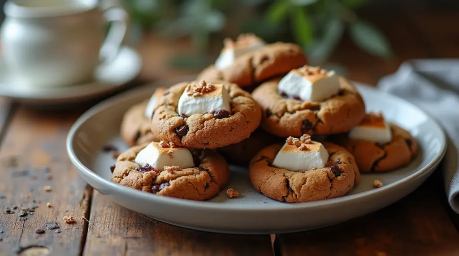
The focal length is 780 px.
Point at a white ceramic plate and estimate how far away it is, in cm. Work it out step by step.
Location: (248, 198)
Edges: (80, 173), (427, 176)
Span in the image = √((427 - 80)² + (176 - 173)²) = 347 px
Physical span ≈ 21.2 cm
Depth = focal length × physical span / span in the image = 780 × 21.2 / 347 = 47.7 cm
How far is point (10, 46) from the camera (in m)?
0.675
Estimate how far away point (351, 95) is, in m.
0.532
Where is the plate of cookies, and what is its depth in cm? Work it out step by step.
Location: (256, 143)
Edges: (69, 146), (443, 143)
Span in the image = √((443 - 69)² + (146 - 143)²) = 374 px
Physical span ≈ 24.7 cm
Depth = focal length × physical span / span in the image = 780 × 24.7 / 374 = 51.5 cm
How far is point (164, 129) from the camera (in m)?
0.493
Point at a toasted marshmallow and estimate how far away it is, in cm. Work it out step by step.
Location: (309, 83)
Edges: (279, 84), (339, 83)
Span in the image = √((339 - 279)² + (84 - 83)²) = 60 px
Physical span ≈ 4.1 cm
Depth = focal length × physical span / span in the image = 780 × 4.1 / 60 = 53.3 cm
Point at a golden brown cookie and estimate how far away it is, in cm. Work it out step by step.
Location: (172, 179)
Edges: (112, 173), (228, 178)
Span in the image = √((228 - 112)² + (178 - 173)²) = 116 px
Physical span ≈ 7.2 cm
Depth = focal length × physical span / span in the image = 780 × 7.2 / 116 = 48.4 cm
